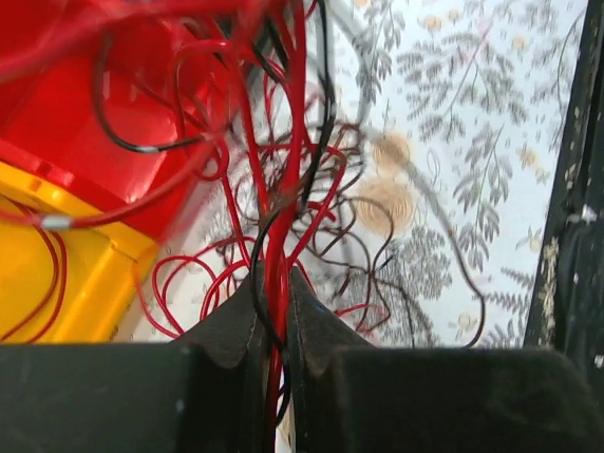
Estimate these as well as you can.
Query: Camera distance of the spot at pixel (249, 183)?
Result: roughly 29.7 centimeters
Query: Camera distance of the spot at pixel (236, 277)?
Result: roughly 27.9 centimeters
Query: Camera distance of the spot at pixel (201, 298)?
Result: roughly 27.5 centimeters
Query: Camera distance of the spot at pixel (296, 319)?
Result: roughly 9.2 centimeters
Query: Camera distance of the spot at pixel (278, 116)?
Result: roughly 31.1 centimeters
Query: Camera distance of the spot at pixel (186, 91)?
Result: roughly 27.8 centimeters
